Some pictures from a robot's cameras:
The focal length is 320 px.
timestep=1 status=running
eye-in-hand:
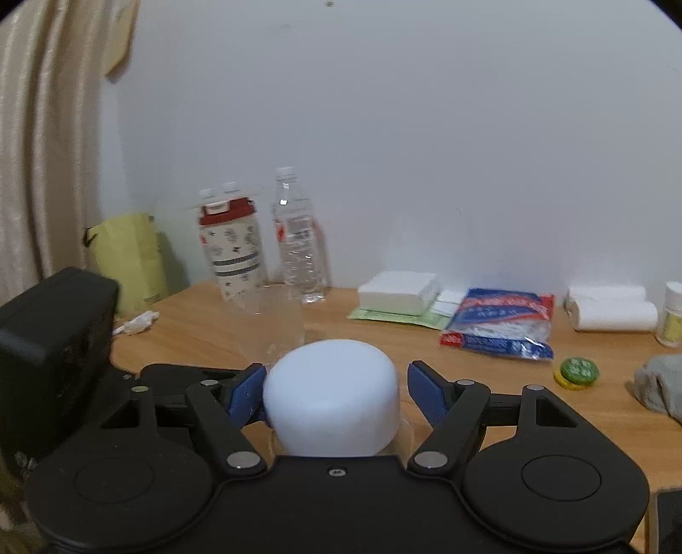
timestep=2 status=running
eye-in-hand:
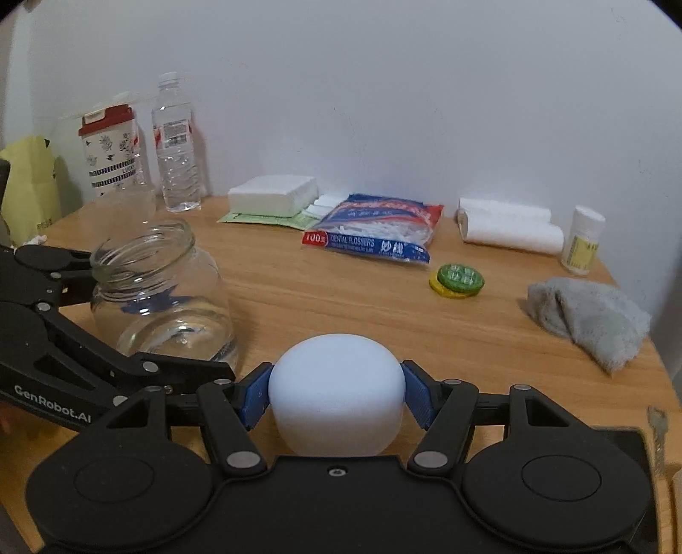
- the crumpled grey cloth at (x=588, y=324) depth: 18.0 cm
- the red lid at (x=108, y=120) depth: 27.5 cm
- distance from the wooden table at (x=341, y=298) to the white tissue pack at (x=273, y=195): 18.5 cm
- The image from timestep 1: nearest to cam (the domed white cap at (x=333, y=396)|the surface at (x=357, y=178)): the domed white cap at (x=333, y=396)
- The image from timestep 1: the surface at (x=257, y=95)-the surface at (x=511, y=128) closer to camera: the surface at (x=511, y=128)
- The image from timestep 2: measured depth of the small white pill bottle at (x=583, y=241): 25.2 cm
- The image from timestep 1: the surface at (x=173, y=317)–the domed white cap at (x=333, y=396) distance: 52.6 cm
